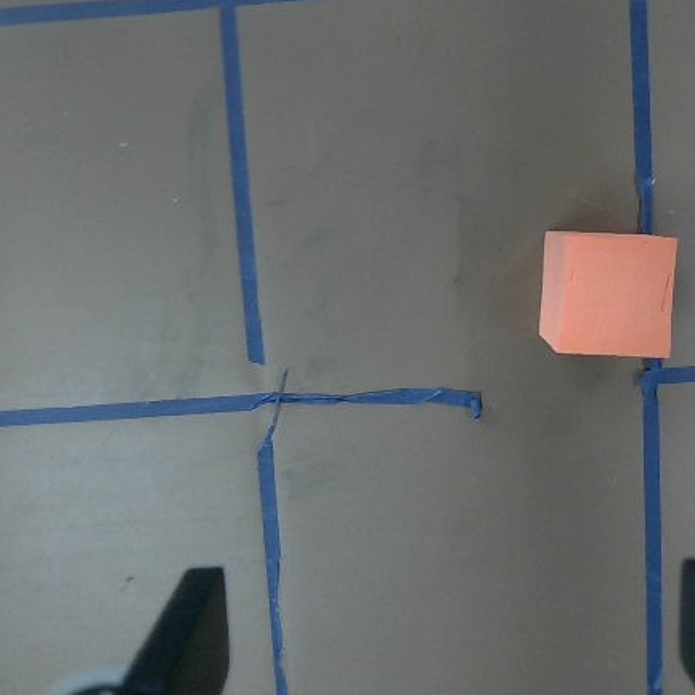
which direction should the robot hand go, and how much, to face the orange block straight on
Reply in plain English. The gripper is lined up with the orange block once it moves 9.6 cm right and 3.7 cm up.
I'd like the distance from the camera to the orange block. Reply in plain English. Along the camera's viewing axis, the orange block is 38.4 cm out.
